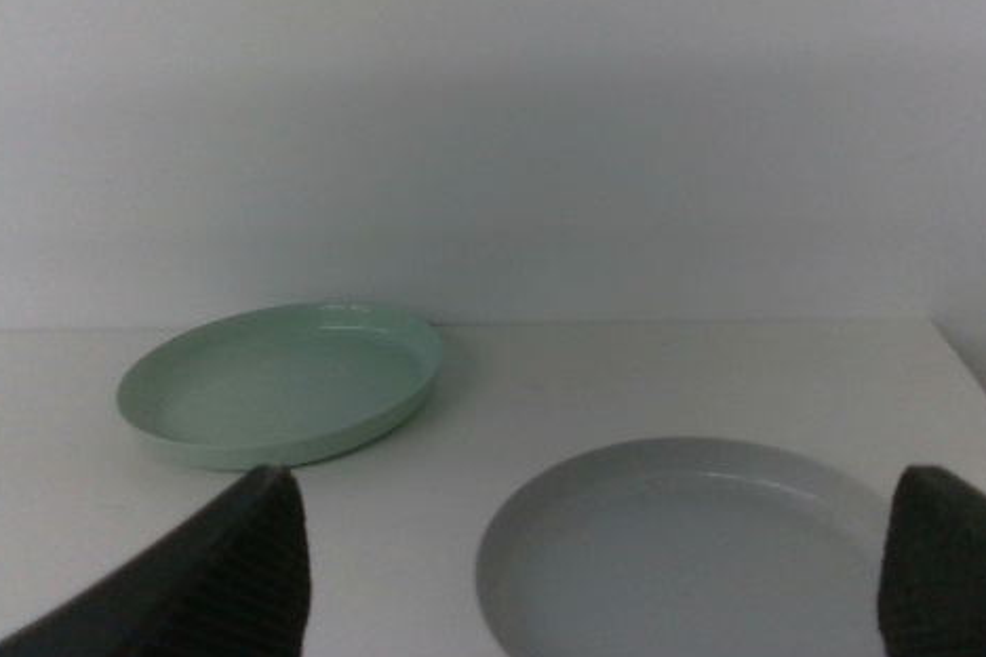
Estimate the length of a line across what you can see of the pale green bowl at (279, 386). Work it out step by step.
Physical size ≈ 17.8 cm
Opposite edges: (118, 400), (435, 372)
Size in the image = √((435 - 118)² + (400 - 372)²) = 318 px
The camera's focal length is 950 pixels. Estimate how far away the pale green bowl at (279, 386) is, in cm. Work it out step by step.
Distance from the camera = focal length · physical size / size in the image = 950 · 17.8 / 318 = 53.2 cm
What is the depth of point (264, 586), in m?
0.103
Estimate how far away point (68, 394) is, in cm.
56.9
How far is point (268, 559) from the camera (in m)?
0.103
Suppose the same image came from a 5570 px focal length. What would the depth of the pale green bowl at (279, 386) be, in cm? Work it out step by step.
Distance from the camera = focal length · physical size / size in the image = 5570 · 17.8 / 318 = 311.8 cm
